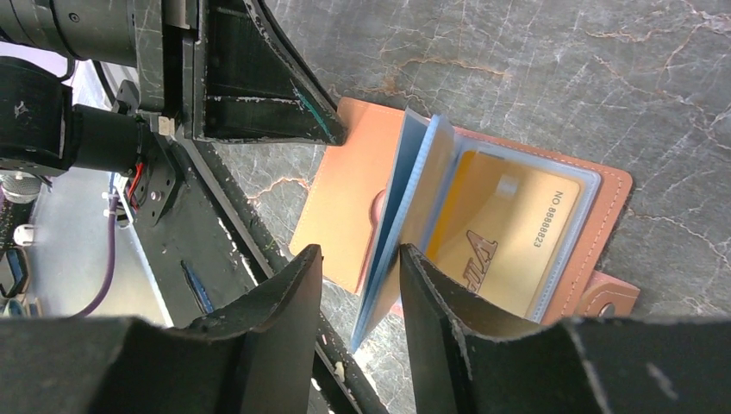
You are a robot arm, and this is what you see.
From where this photo was taken, how far away is the orange-yellow credit card at column 508, row 233?
164 mm.
Work out how far the light blue pocket leaves at column 423, row 182 is from the camera's viewpoint.
142 mm.
Is the distance from the camera to point column 237, row 327 smaller than the distance from the camera to point column 82, row 120?
Yes.
I'd like to know the distance between the light blue pocket leaves at column 423, row 182 and point column 593, row 282.
80 mm.
Quick one: depth of point column 609, row 245?
148 mm.
